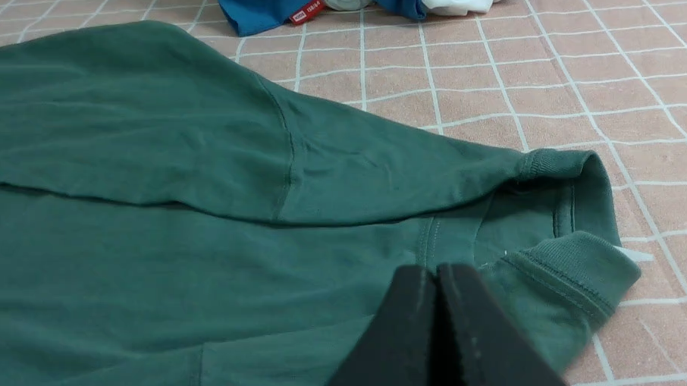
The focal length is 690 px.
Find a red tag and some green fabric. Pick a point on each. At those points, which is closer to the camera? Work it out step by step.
Red tag: pixel (316, 5), depth ≈ 57.4 cm
Green fabric: pixel (174, 214), depth ≈ 38.1 cm
Comparison: 38.1 < 57.4
Closer: green fabric
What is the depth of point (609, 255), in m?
0.310
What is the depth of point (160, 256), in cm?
35.4
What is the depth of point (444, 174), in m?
0.392
